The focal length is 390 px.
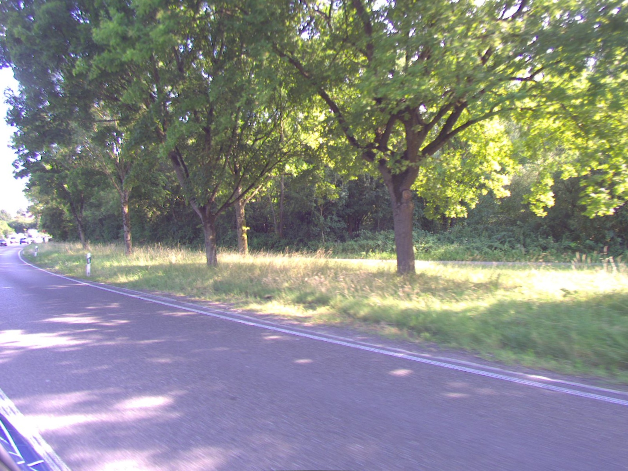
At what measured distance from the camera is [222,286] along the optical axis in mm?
11455

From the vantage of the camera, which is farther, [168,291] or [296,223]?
[296,223]

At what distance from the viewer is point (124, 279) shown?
14.5 meters

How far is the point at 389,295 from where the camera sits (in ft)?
30.3

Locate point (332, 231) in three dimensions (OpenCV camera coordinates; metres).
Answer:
(1.49, -0.32, 32.04)

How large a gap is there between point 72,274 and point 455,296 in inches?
698

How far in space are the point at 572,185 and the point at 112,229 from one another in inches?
2089

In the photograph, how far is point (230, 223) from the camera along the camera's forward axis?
118 feet

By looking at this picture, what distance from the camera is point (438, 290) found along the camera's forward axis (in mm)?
10236

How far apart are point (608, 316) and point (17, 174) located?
40.7 metres

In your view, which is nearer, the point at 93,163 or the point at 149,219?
the point at 93,163

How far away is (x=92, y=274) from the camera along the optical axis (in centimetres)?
1846

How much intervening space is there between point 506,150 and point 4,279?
21337 millimetres

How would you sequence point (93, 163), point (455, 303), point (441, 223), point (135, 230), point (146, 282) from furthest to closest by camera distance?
point (135, 230) → point (441, 223) → point (93, 163) → point (146, 282) → point (455, 303)

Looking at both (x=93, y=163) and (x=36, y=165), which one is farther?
(x=36, y=165)

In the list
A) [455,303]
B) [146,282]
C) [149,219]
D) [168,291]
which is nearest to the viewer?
[455,303]

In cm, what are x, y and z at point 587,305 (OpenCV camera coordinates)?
(524, 132, 751)

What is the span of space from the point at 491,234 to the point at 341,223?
11358 mm

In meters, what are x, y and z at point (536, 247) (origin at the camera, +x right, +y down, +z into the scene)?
(13.01, 0.69, 22.87)

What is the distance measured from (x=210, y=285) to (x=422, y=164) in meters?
7.24

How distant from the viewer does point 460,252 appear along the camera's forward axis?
24.4 meters

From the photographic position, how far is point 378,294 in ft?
30.9

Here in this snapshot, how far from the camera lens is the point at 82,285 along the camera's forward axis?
44.2ft
